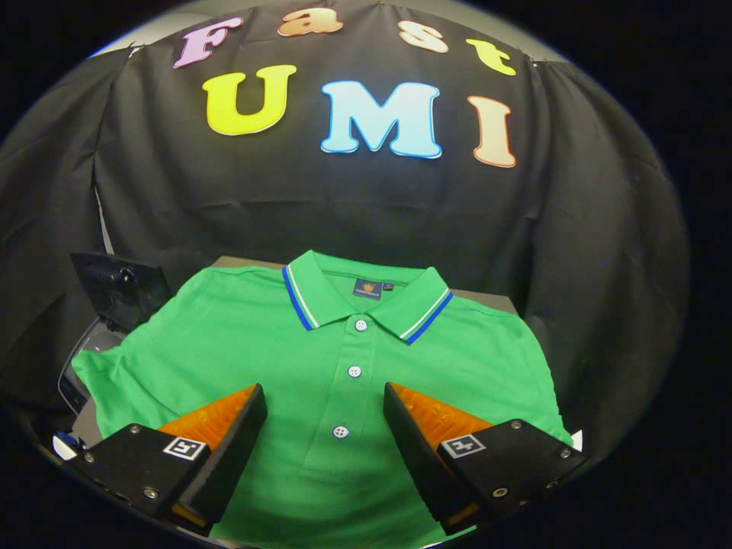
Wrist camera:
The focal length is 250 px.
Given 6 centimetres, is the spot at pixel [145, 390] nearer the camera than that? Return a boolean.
False

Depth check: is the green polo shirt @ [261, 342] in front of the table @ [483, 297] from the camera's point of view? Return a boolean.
True

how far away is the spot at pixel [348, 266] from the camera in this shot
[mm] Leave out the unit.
309

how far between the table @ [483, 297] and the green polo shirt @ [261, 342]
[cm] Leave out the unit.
26.3

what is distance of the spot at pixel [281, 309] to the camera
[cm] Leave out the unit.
23.3

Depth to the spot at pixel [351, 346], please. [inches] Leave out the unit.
7.8

